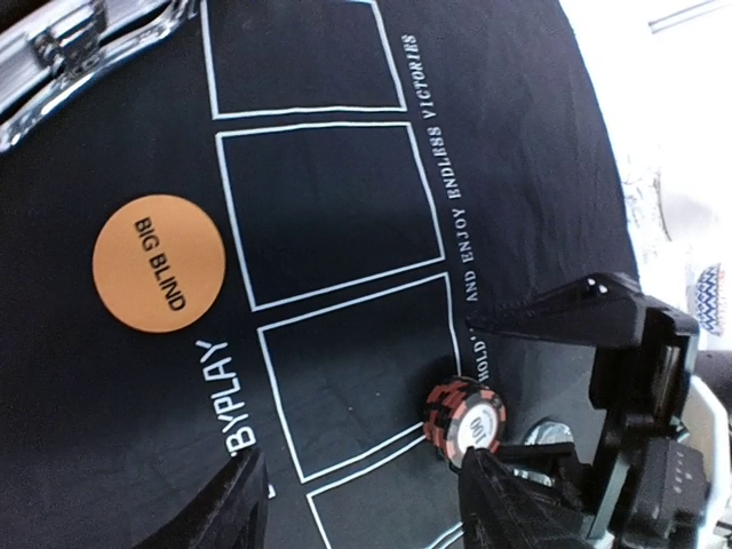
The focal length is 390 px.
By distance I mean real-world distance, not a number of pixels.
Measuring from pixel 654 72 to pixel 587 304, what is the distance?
635mm

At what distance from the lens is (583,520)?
131mm

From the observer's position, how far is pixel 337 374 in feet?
0.52

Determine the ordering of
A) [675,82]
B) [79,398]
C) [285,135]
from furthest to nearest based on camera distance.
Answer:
[675,82]
[285,135]
[79,398]

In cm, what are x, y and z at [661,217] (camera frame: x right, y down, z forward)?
(37.4, -6.5, 38.7)

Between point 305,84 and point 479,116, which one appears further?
point 479,116

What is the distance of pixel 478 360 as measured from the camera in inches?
7.84

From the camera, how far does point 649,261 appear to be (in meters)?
0.35

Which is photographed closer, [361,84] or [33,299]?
[33,299]

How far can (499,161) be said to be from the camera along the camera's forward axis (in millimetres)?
218

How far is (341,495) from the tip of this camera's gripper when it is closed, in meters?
0.08

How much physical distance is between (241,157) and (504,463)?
0.649 feet

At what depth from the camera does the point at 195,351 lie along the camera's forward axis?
0.426 feet

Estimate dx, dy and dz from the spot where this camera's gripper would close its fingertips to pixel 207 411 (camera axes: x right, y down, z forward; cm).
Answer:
(-5.8, 0.1, 3.7)

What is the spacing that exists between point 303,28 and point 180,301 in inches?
5.27

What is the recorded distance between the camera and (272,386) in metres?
0.14

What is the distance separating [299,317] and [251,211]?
0.149 feet

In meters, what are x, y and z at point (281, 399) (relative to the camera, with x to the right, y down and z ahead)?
(-0.032, 0.051, 0.145)

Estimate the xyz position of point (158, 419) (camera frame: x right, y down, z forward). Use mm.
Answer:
(-74, 54, 121)

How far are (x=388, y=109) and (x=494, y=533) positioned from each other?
0.18m

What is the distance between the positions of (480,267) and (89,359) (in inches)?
7.34

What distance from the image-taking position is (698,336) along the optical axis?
11.6 cm

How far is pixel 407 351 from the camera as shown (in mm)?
176

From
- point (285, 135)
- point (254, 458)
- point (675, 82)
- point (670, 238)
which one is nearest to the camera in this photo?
point (254, 458)

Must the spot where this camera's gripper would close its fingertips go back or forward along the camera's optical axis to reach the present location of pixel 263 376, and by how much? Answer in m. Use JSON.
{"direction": "forward", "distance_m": 0.049}

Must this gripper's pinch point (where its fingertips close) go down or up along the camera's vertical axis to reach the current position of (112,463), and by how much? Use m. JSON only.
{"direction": "down", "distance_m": 0.019}

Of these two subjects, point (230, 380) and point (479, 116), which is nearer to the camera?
point (230, 380)
